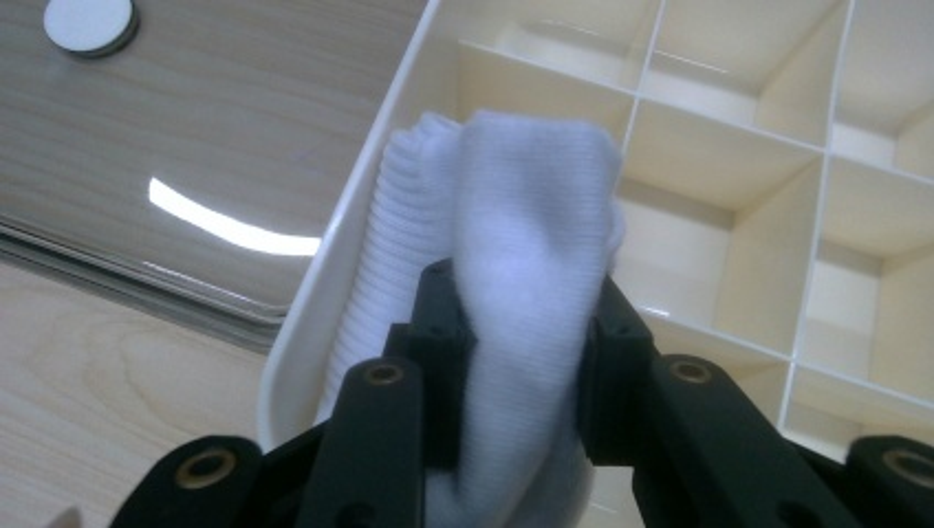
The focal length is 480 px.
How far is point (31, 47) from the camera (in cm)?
20.0
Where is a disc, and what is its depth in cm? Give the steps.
Pixel: (89, 23)
Opposite edges: (45, 29), (137, 29)
Size in pixels = 137 − 45 = 92 px
True size ≈ 3.6 cm
Distance = focal length × true size ÷ size in pixels = 480 × 3.6 ÷ 92 = 18.8 cm
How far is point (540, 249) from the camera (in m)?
0.09
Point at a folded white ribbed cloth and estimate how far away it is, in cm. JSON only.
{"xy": [529, 221], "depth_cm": 8.9}
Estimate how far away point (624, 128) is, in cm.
15.7
